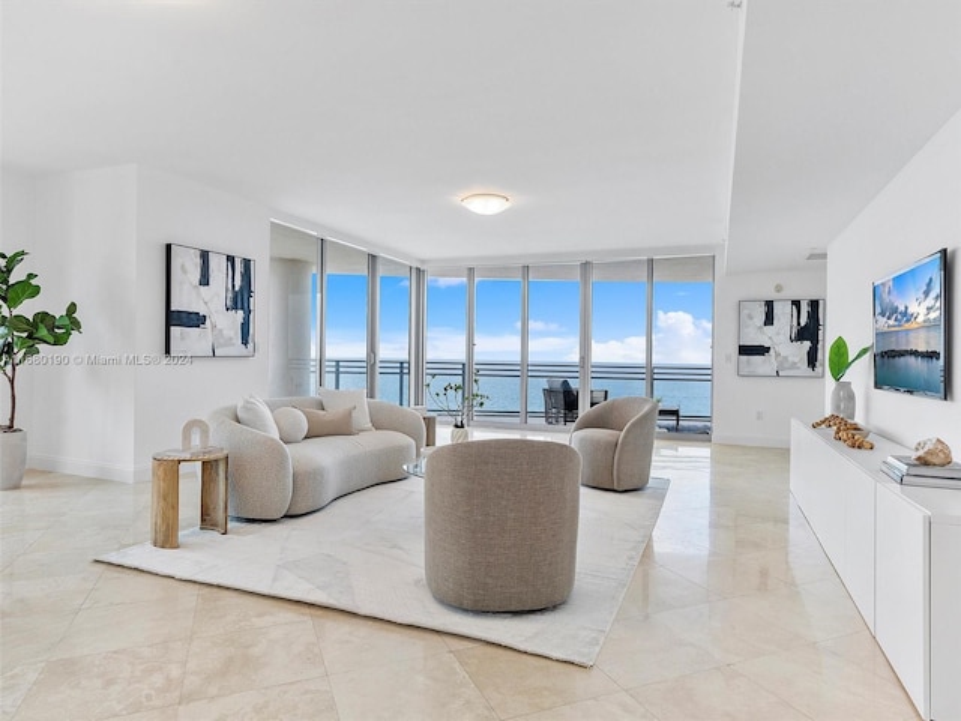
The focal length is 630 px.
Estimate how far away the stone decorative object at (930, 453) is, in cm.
244.1
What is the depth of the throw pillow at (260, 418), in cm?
415.6
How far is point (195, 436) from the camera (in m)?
3.854
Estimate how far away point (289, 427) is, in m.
4.664
